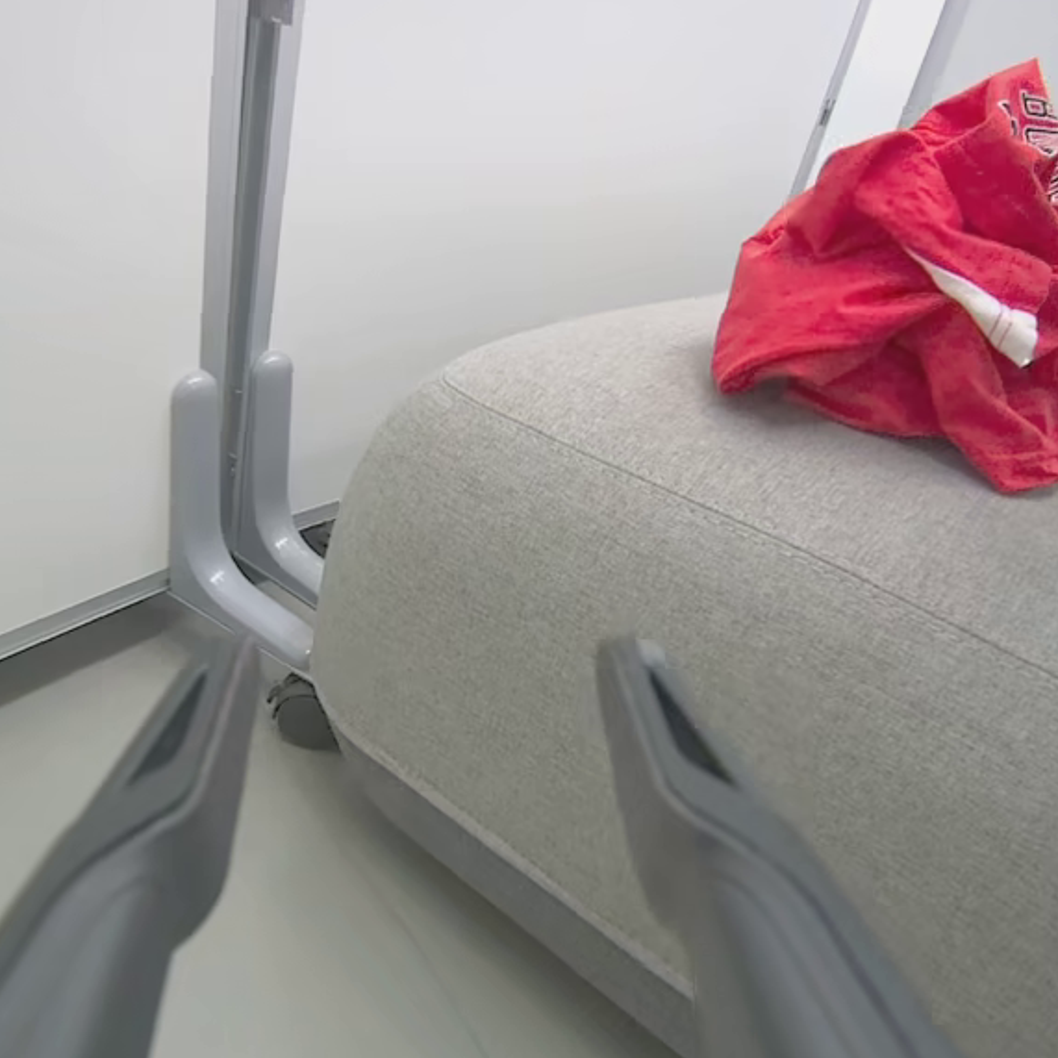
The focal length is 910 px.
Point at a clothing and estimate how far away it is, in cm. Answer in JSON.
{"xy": [940, 291], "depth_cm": 37.4}
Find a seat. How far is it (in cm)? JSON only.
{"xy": [940, 736], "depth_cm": 32.9}
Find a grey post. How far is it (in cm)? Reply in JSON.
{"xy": [245, 330], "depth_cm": 68.6}
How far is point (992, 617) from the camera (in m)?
0.334
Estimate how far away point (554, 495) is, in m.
0.420
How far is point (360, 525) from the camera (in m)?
0.503
